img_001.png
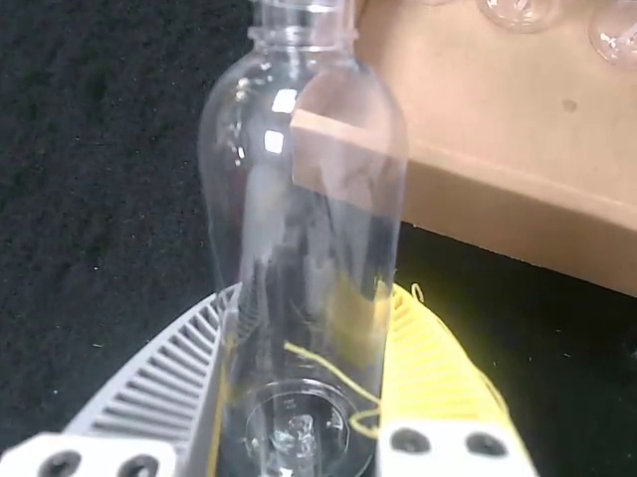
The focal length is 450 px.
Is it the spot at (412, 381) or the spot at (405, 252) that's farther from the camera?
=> spot at (405, 252)
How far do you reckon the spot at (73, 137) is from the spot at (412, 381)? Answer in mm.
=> 178
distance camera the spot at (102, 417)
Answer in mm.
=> 80
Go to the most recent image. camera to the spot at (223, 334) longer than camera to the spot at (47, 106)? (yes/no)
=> no
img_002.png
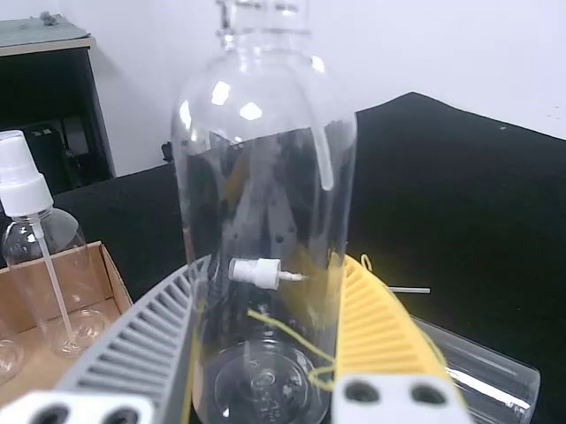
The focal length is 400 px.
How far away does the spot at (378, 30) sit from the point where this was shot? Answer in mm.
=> 853
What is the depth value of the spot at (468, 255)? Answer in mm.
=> 385
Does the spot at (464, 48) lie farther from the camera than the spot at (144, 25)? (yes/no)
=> no
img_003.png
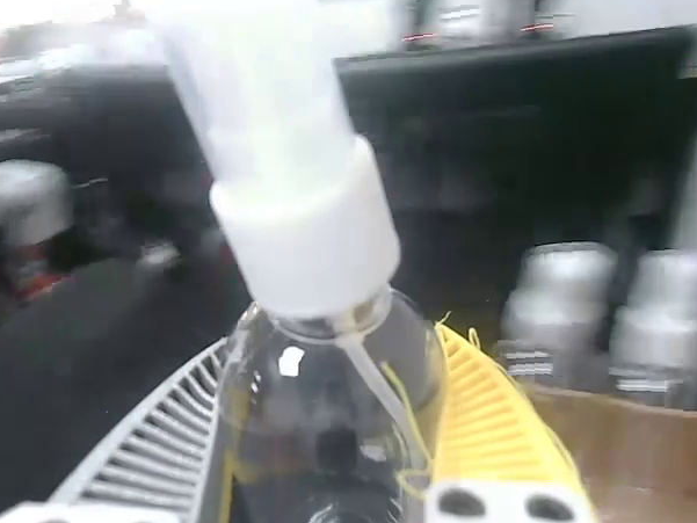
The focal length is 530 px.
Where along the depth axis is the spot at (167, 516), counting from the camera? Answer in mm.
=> 73
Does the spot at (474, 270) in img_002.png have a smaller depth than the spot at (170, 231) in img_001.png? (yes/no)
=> no
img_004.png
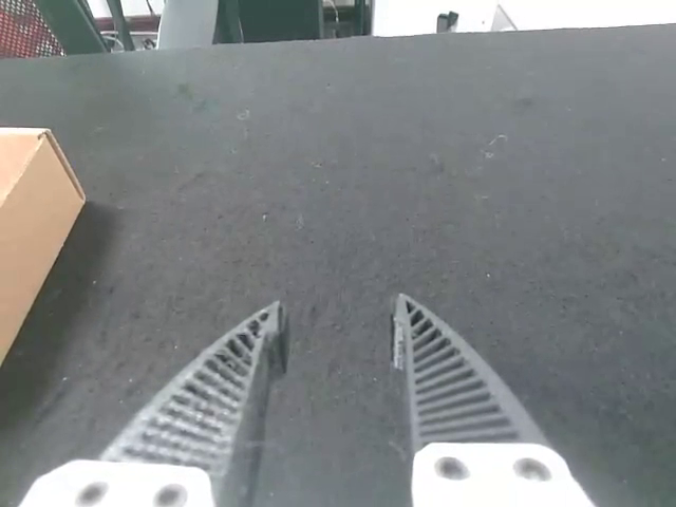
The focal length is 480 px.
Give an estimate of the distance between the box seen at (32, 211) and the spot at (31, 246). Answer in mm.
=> 18
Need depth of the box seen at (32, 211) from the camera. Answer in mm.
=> 242
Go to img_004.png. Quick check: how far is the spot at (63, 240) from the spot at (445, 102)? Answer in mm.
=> 272
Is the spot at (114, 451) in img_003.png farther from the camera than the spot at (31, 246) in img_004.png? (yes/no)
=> no
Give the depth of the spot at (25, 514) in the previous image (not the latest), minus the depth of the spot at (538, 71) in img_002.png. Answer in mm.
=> -594
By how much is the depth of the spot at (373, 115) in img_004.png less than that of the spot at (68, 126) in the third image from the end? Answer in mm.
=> 1136
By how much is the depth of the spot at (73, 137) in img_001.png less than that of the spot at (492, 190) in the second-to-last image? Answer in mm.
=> 164
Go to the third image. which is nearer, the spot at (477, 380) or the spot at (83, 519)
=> spot at (83, 519)
